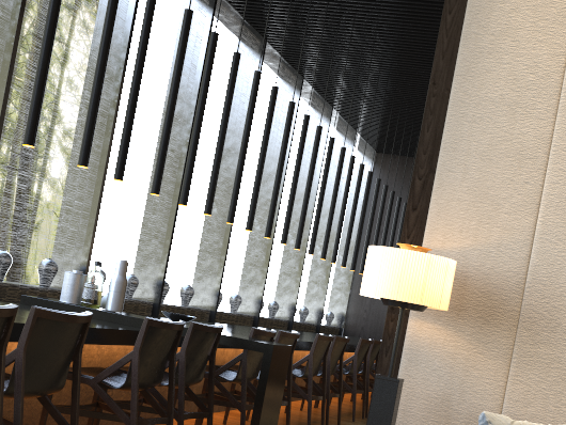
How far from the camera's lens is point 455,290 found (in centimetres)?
416

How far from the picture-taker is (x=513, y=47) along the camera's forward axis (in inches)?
167

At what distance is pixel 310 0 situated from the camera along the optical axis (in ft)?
30.7

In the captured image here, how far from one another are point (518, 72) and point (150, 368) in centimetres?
236

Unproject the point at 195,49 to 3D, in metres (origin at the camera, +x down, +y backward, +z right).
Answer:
(-1.60, -9.66, -0.86)

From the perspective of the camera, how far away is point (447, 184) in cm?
424

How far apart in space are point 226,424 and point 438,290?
395 centimetres

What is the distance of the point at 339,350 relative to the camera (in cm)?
844

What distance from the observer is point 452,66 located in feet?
14.2

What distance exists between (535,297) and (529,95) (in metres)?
0.89

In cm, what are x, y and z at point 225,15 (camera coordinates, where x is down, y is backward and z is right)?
(-208, -1039, -60)

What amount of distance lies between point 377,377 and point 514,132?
125 cm

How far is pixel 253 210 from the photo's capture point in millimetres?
8184

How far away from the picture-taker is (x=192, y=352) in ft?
17.7

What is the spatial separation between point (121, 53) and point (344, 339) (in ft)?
10.2

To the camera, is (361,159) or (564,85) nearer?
(564,85)

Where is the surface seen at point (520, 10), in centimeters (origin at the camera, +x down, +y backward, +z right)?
(-89, -426, 105)

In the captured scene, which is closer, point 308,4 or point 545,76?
point 545,76

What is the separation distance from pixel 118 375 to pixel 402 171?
1191 centimetres

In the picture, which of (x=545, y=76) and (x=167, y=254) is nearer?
(x=545, y=76)

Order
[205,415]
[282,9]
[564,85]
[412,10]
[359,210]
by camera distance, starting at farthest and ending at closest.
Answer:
[359,210]
[282,9]
[412,10]
[205,415]
[564,85]

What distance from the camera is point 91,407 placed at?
5104mm

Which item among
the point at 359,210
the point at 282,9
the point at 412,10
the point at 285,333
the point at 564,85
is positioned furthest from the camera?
the point at 359,210
